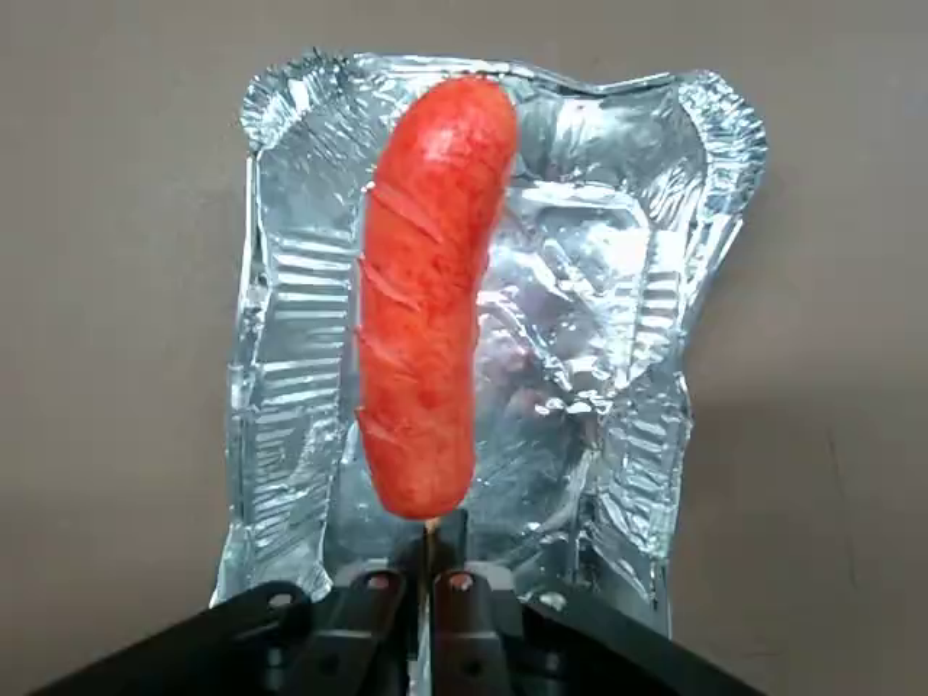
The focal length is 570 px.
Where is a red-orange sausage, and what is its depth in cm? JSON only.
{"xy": [428, 290], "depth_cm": 10.4}
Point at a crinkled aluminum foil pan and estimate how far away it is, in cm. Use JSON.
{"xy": [595, 305], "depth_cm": 19.1}
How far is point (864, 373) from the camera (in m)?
0.207
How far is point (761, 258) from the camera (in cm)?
20.7
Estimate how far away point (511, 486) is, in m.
0.200
